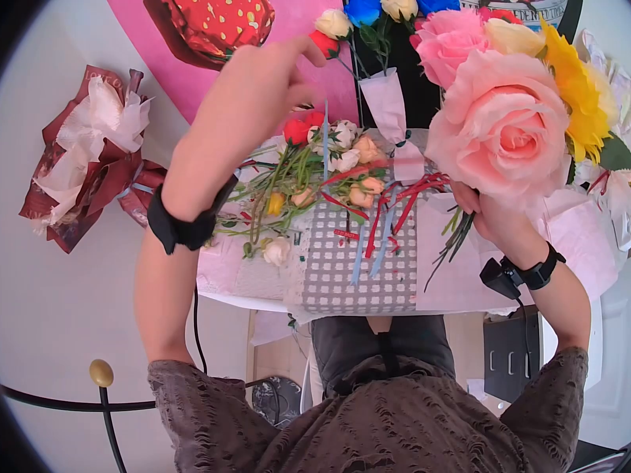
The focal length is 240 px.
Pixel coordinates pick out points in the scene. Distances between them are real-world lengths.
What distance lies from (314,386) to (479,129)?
0.738 m

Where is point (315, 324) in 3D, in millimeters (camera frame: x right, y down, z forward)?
(-2, 261, 688)

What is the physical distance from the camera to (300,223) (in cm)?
45.9

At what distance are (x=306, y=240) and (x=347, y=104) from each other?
0.976ft

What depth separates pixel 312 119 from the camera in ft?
1.599

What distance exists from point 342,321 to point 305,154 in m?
0.455

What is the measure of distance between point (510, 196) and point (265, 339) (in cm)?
129.8

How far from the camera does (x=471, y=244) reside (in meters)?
0.356

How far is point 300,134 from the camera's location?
0.454m

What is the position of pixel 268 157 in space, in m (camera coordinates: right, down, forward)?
(-0.113, -0.184, 0.541)

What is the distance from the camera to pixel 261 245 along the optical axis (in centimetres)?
42.4

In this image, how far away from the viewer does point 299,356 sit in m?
1.169

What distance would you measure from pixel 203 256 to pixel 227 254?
5.7 cm

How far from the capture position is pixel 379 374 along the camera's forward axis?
0.455 m

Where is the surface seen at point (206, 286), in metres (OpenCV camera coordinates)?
(-0.222, 0.100, 0.449)

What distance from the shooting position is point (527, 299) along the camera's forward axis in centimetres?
22.8

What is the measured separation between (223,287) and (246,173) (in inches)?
10.48

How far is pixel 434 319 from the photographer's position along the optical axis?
2.022 feet
